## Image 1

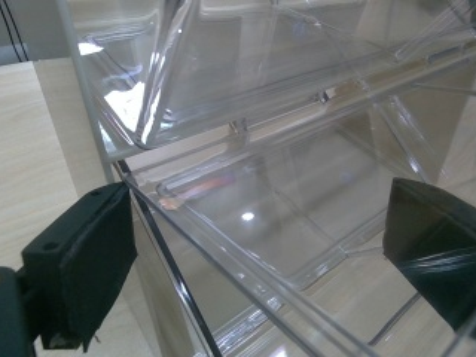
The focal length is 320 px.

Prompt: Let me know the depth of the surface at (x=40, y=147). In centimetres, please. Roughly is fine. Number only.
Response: 27

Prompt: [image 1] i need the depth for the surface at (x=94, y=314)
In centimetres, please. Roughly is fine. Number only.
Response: 7

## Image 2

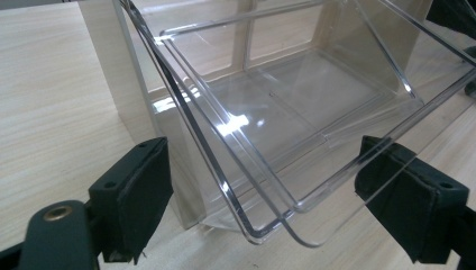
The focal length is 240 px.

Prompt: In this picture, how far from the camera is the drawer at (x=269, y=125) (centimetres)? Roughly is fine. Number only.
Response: 22

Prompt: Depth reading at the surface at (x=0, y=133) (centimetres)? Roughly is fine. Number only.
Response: 19

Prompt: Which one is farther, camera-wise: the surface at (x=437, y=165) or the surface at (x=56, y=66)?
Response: surface at (x=56, y=66)

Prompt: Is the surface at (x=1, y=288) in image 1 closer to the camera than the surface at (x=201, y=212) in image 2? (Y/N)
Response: Y

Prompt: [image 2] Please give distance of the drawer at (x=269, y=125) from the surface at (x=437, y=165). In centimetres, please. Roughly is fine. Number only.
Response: 15

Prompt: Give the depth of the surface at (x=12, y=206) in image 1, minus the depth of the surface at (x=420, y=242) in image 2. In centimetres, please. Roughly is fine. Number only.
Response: 16

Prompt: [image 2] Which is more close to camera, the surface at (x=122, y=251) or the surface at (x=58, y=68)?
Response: surface at (x=122, y=251)

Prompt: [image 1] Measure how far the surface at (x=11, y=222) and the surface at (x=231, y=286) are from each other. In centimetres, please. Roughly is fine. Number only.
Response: 16

